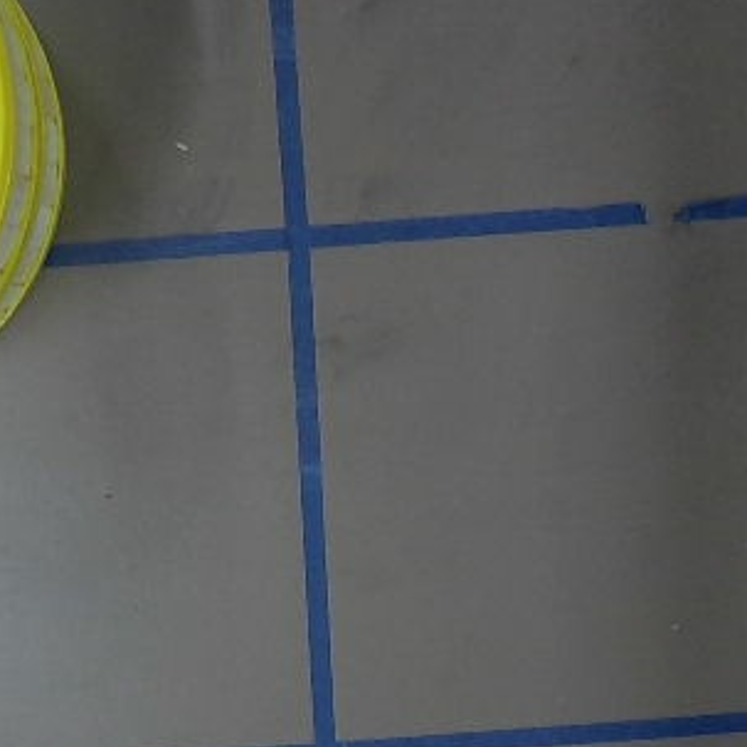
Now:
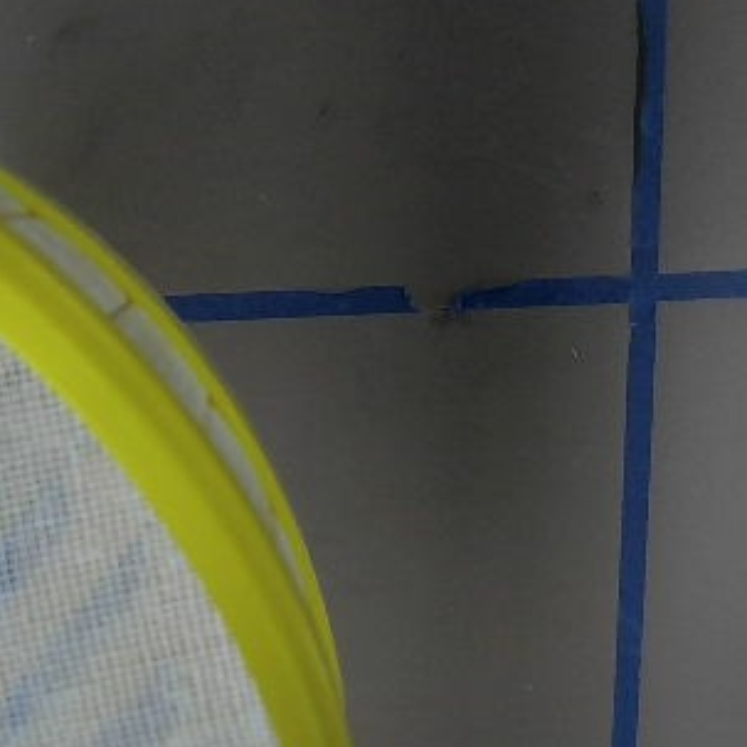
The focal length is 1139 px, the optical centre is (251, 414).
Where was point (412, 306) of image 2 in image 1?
[647, 219]
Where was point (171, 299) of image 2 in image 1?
[449, 219]
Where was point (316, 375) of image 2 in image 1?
[568, 279]
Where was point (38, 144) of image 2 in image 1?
[345, 94]
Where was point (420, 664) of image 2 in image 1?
[656, 527]
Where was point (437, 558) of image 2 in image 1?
[669, 433]
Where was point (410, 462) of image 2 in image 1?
[646, 350]
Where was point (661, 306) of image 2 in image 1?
out of view
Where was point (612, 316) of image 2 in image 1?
out of view
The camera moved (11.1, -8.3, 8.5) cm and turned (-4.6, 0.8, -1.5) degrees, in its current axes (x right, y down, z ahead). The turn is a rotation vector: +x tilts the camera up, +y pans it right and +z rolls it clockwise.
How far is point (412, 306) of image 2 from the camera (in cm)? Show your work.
In image 1: (647, 219)
Lens distortion: small
Corrected for the turn = (647, 219) rotated by (4.6, -0.8, 1.5) degrees = (642, 135)
Parallax in x = 642 − 412 = 230 px
Pixels from centre = 642 − 251 = 391 px
Depth = (focal length × move right − pixels from centre × move ahead) / parallax = (1139 × 11.1 − 391 × 8.5) / 230 = (12642.9 − 3323.5) / 230 = 9319.4 / 230 = 40.5 cm
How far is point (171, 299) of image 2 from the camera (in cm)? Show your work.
In image 1: (449, 219)
Lens distortion: small
Corrected for the turn = (449, 219) rotated by (4.6, -0.8, 1.5) degrees = (442, 129)
Parallax in x = 442 − 171 = 271 px
Pixels from centre = 442 − 251 = 191 px
Depth = (focal length × move right − pixels from centre × move ahead) / parallax = (1139 × 11.1 − 191 × 8.5) / 271 = (12642.9 − 1623.5) / 271 = 11019.4 / 271 = 40.7 cm
